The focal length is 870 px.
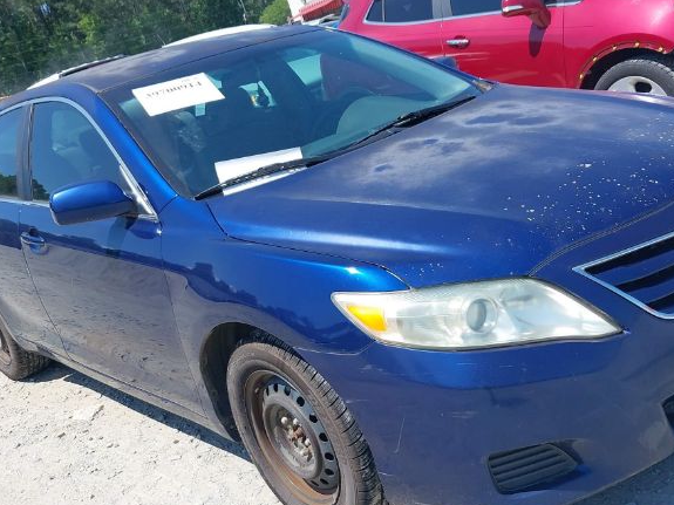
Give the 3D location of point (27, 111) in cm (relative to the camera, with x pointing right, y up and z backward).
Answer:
(-154, 70, -436)

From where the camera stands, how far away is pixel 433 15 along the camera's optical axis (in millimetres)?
7355

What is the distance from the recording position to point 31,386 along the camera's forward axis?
5.36 meters

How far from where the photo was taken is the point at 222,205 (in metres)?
3.07

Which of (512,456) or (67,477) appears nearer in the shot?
(512,456)

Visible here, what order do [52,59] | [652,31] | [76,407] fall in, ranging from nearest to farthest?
[76,407] < [652,31] < [52,59]

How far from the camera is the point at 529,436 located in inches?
92.7

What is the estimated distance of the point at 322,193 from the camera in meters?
2.93

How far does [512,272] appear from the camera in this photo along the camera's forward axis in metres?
2.37

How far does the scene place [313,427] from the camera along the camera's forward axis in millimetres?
2782

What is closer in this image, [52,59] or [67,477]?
[67,477]

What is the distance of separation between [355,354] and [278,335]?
0.31 metres

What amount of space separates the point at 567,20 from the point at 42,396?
4.34 meters

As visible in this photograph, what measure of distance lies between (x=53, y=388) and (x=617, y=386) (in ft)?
12.5

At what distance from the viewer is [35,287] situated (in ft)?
13.6

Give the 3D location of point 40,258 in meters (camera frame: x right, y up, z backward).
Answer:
(-1.35, -0.03, -3.98)

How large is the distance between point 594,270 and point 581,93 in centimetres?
150

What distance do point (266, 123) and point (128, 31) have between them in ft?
244

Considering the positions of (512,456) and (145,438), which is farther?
(145,438)

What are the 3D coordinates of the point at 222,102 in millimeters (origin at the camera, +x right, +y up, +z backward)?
(-469, 611, -3581)

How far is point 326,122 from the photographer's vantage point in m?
3.58

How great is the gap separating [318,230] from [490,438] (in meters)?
0.82

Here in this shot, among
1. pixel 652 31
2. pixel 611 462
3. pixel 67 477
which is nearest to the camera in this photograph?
pixel 611 462
